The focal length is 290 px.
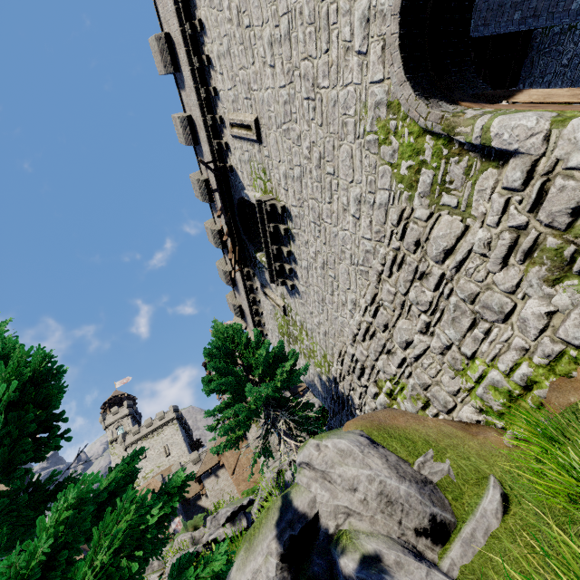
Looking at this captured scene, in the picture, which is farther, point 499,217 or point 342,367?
point 342,367

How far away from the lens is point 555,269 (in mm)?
4156

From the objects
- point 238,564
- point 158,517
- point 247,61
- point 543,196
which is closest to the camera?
point 158,517

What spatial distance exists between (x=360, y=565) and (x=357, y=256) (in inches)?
265

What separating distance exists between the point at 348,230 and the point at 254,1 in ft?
21.7

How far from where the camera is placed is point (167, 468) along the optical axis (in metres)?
52.1

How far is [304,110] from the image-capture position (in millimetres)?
7891

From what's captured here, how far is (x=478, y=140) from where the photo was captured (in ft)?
14.9

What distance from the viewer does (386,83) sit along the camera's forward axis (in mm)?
5672

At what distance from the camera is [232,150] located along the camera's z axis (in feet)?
41.9

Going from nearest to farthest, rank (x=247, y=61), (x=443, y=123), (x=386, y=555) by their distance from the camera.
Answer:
(x=386, y=555) < (x=443, y=123) < (x=247, y=61)

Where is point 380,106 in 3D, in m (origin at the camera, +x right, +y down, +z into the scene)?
(1.86, -3.79, 5.98)

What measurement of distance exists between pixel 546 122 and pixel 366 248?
4556 mm

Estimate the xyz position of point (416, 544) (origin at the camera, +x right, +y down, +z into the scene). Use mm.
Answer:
(1795, 3609, 4117)

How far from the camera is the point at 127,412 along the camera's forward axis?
64312 mm

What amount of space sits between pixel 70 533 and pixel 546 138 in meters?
6.17

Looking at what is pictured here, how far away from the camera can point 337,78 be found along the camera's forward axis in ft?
21.6

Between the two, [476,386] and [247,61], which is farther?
[247,61]

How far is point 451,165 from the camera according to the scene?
5.28 meters

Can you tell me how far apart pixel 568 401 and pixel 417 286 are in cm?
324

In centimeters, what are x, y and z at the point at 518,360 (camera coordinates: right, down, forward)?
(385, 118, 488)

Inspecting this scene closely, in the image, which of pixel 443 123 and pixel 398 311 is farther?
pixel 398 311

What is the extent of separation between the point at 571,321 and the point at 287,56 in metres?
8.46
